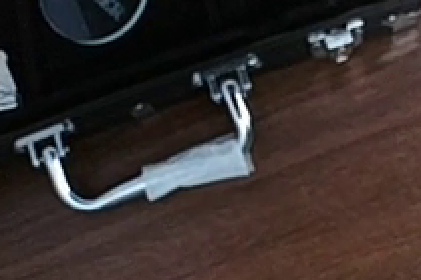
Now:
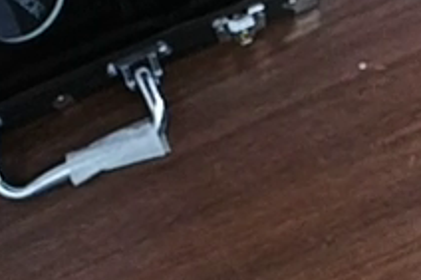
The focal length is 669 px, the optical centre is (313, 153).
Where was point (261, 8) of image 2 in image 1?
[360, 24]
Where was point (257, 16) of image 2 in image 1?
[355, 33]
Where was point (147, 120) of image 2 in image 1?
[232, 135]
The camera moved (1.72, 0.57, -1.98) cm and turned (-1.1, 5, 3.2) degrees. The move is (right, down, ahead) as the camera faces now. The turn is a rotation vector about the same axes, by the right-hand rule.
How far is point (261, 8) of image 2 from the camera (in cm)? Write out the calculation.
Same point in image 1: (360, 24)
Lens distortion: small
With the camera's turn undone = (360, 24) rotated by (1.1, -5, -3.2) degrees = (294, 10)
Shift in x = 294 - 261 = 33 px
Pixels from centre = 294 - 313 = -19 px
Depth = (focal length * move right - pixels from centre * move ahead) / shift = (669 * 1.72 - (-19) * (-1.98)) / 33 = (1150.68 - 37.62) / 33 = 1113.06 / 33 = 33.7 cm
